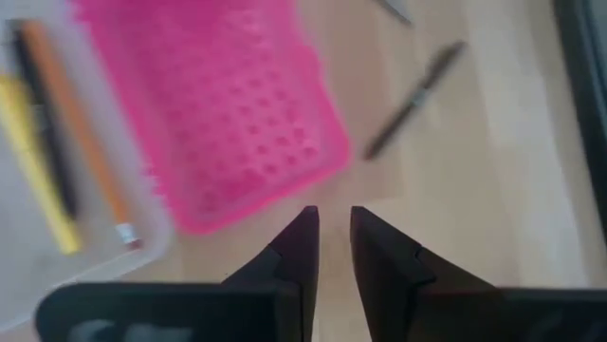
Vertical direction in the photo, the black pen at pixel (446, 58) to the yellow marker at pixel (66, 237): down.
The orange pencil at pixel (70, 108) is placed, relative to the black pen at pixel (446, 58), to the left in this shot.
The answer for where the yellow marker at pixel (66, 237) is vertically in the image relative to the orange pencil at pixel (70, 108) is down.
In this photo, the way the yellow marker at pixel (66, 237) must go, left or right, to reach the black pen at pixel (446, 58) is right.
